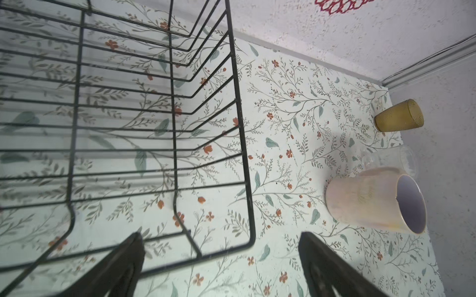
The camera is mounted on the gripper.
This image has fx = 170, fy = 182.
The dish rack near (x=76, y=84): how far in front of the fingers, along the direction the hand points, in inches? Approx. 6.7 inches.
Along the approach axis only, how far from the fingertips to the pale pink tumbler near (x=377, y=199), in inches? It's 5.4 inches.
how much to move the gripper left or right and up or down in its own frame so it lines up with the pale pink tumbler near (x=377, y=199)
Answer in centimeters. In gripper coordinates, pointing the fingers straight at the pale pink tumbler near (x=377, y=199) calls for a shift of 24.6 centimeters to the right and 10.0 centimeters down.
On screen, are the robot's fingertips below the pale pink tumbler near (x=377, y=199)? Yes.
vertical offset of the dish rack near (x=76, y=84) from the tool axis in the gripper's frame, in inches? In gripper coordinates, the vertical correction needed to align with the dish rack near (x=76, y=84) is 2.3 inches up.
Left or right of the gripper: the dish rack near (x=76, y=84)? Left!
